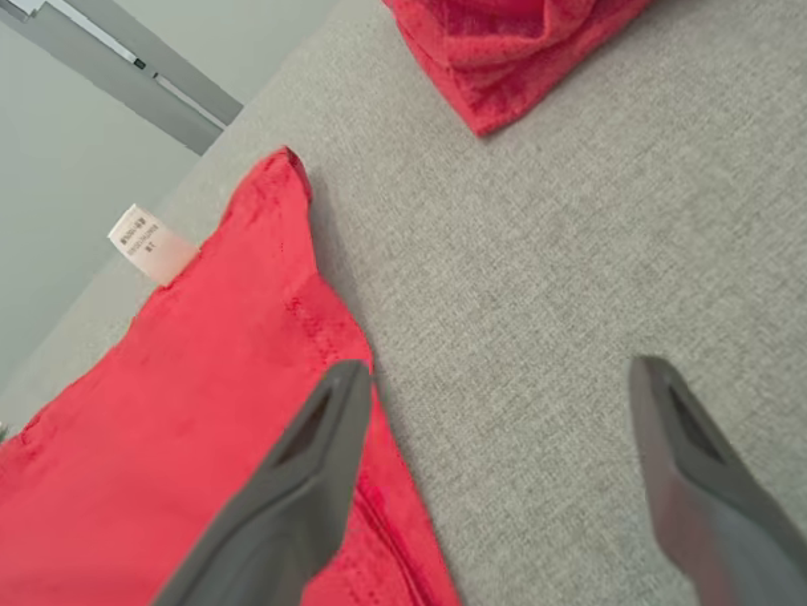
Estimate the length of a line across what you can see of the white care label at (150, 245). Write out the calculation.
Physical size ≈ 3.3 cm
Edges: (119, 221), (181, 269)
Size in pixels = √((181 − 119)² + (269 − 221)²) = 78 px
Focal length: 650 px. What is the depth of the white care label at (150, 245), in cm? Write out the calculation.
Depth = focal length × physical size / size in pixels = 650 × 3.3 / 78 = 27.5 cm
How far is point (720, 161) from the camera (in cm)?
16.0
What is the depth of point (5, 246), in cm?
70.4
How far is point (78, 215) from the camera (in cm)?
71.5
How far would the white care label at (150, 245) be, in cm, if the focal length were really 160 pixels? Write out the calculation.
Depth = focal length × physical size / size in pixels = 160 × 3.3 / 78 = 6.8 cm
